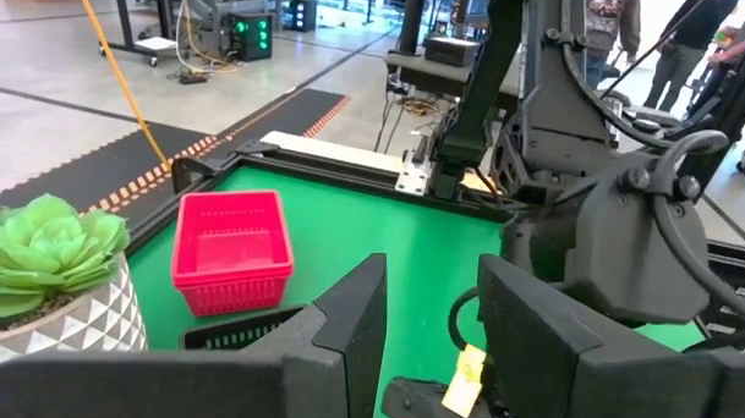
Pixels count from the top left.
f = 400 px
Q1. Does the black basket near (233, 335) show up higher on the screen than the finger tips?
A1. no

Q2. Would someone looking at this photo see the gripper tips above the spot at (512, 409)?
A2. yes

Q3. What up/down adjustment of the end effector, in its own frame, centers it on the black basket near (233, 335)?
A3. 17.2 centimetres down

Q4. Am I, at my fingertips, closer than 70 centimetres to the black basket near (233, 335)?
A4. yes

